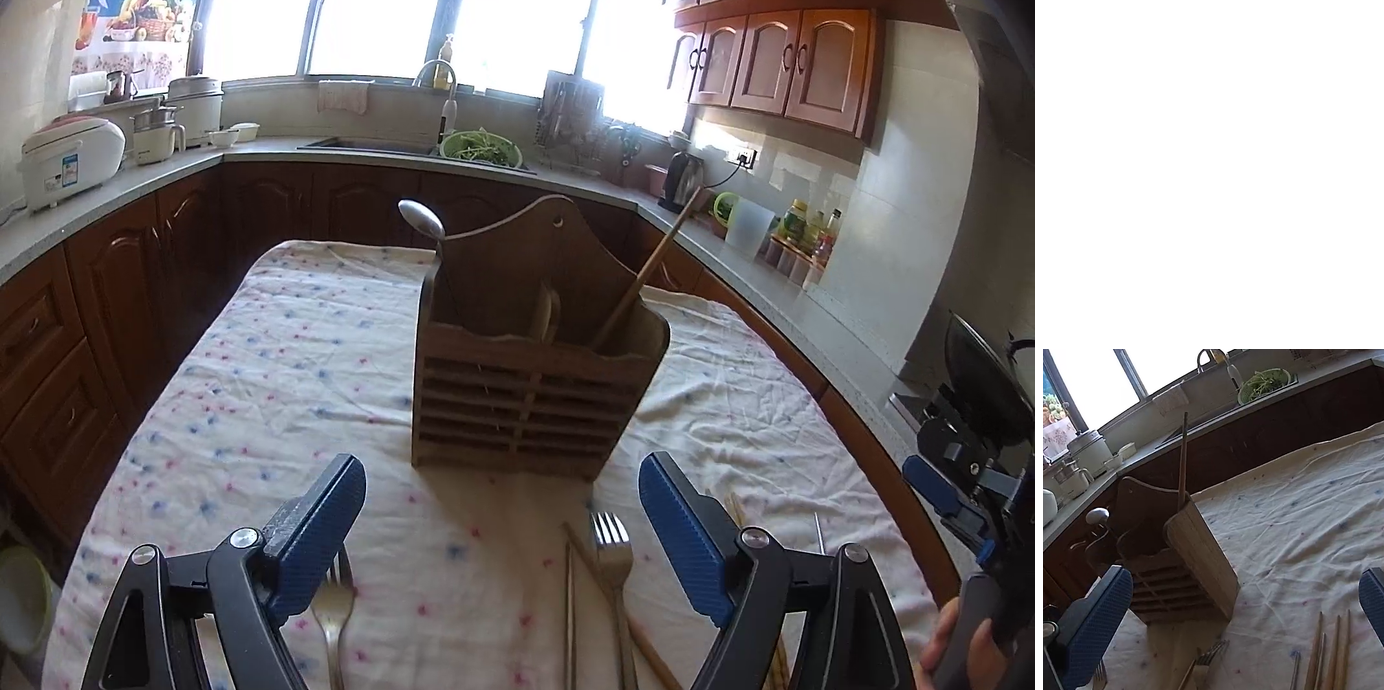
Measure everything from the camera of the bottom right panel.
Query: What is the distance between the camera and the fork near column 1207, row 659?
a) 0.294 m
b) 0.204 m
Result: a
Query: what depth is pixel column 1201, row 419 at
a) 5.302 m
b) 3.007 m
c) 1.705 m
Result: c
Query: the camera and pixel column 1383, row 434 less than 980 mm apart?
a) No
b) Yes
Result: b
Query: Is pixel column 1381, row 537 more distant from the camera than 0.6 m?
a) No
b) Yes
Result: a
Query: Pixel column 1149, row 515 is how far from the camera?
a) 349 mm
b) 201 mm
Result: a
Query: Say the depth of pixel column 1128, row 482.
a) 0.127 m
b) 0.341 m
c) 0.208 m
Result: b
